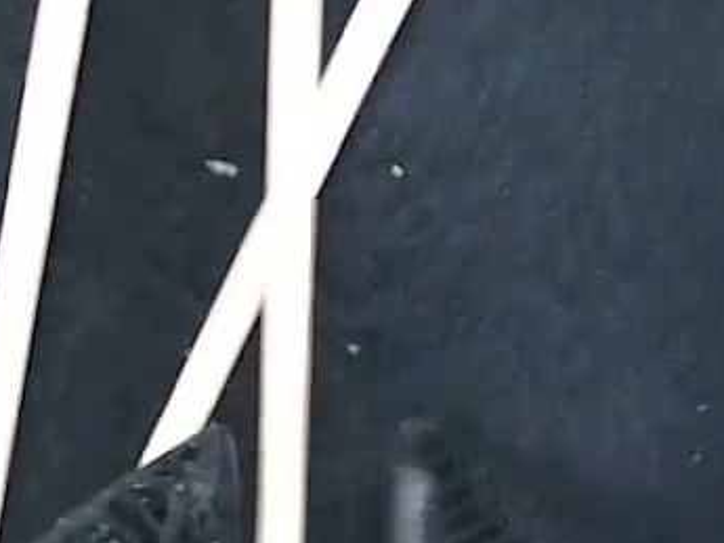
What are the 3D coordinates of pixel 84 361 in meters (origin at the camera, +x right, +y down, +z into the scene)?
(-0.039, 0.013, 0.131)

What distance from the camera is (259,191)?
13.1 centimetres

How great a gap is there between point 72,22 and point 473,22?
0.053 metres

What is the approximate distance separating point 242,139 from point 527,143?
0.039m

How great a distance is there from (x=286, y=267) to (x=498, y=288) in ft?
0.097

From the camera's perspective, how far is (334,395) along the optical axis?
0.439ft

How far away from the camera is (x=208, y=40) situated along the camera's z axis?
12.9 cm

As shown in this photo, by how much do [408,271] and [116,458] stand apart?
49 mm

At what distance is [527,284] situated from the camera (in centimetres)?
13.4

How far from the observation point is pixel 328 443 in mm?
134

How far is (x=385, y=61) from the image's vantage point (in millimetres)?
131

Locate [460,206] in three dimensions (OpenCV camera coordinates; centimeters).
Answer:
(1.3, -0.9, 13.3)

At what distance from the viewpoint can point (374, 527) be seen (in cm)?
13.5

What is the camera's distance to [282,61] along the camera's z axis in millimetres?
130

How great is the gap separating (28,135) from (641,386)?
91mm

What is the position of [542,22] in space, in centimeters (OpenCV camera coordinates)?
(2.4, -3.3, 13.1)

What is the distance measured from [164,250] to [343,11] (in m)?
0.040

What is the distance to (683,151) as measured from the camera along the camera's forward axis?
0.134 meters
